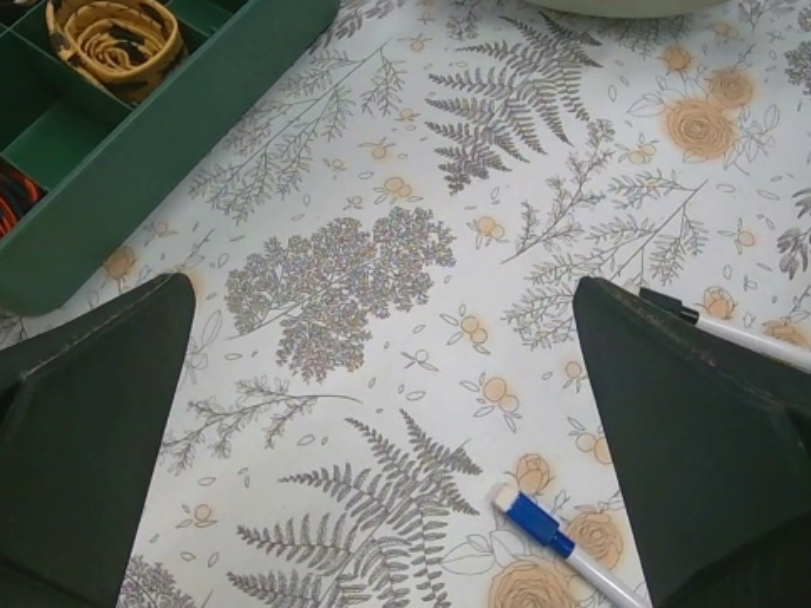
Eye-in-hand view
The forward distance from the fingertips along the tool axis to the blue-capped white marker at [515, 506] is 8 mm.
In the photo, the blue-capped white marker at [515, 506] is found to the right of the gripper.
